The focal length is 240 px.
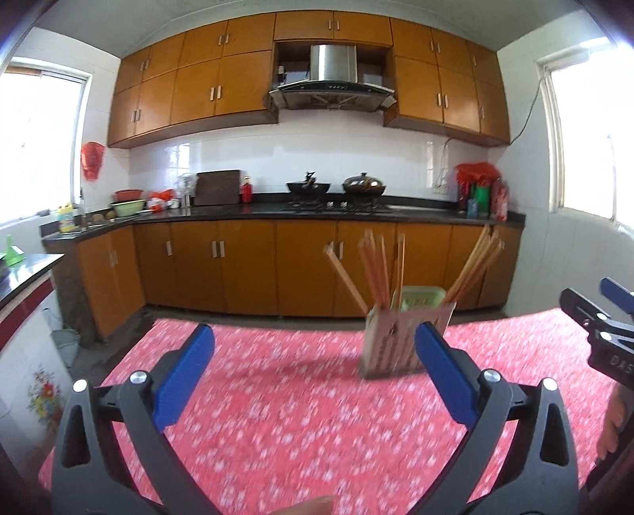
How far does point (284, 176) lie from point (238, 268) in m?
0.837

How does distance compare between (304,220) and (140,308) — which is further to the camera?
(140,308)

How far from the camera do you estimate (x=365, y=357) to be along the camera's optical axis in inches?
14.20

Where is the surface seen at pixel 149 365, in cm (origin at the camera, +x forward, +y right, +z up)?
(33.1, -29.6, -19.0)

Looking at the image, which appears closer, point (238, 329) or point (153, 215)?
point (238, 329)

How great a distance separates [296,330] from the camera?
5.023 ft

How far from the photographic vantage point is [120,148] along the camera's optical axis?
63.36 inches

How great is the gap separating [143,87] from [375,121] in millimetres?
2011

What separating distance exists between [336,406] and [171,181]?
226.6cm

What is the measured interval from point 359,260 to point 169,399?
1.450 meters

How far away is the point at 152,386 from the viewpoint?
6.0cm

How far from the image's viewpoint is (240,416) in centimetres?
27.0

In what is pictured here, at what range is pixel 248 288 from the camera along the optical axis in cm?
154.2

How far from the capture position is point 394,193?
1.886 meters

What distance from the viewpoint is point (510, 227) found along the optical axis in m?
1.382

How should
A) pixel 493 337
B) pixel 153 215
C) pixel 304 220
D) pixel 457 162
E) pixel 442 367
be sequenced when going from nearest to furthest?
pixel 442 367 < pixel 493 337 < pixel 304 220 < pixel 153 215 < pixel 457 162

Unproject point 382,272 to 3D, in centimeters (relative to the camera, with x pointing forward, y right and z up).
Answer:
(26.1, 7.3, -1.5)

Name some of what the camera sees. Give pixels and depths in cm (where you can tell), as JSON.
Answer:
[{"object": "white cabinet", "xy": [36, 357]}, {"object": "red floral tablecloth", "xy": [285, 416], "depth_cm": 28.0}, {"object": "perforated utensil holder", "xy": [404, 337], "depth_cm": 32.6}]
